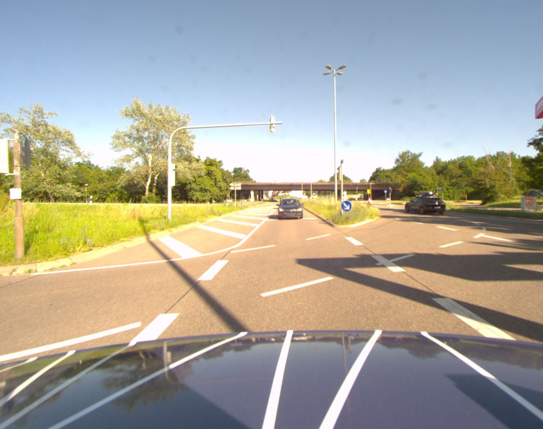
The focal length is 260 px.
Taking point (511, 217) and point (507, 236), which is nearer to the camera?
point (507, 236)

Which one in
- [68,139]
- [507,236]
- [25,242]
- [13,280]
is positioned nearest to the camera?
[13,280]

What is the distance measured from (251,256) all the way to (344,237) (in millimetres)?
4177

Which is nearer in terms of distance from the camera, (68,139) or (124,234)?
(124,234)

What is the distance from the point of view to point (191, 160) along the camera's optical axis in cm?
4774

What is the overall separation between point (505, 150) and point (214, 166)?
84.6 m

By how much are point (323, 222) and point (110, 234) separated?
34.9ft

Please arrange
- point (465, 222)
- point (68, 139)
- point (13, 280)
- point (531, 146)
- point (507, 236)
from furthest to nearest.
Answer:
1. point (68, 139)
2. point (531, 146)
3. point (465, 222)
4. point (507, 236)
5. point (13, 280)

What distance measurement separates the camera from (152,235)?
37.4 ft

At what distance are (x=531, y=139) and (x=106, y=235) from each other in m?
41.0

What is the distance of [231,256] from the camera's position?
7616 millimetres

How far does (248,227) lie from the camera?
14.7 m

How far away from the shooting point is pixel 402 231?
11.0m

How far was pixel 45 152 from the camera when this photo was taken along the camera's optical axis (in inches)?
1282

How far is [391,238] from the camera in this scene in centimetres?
949

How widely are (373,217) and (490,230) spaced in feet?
20.6

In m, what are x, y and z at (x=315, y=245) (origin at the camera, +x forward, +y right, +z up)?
(8.53, 1.48, -1.01)

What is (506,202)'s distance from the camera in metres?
32.5

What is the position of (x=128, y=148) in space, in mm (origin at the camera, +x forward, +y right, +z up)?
(38951, -20522, 9626)

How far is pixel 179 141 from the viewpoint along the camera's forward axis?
40996 mm

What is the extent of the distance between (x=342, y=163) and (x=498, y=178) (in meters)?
36.1

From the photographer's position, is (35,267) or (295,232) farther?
(295,232)

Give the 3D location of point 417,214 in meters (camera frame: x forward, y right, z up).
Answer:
(23.04, 13.45, 0.06)
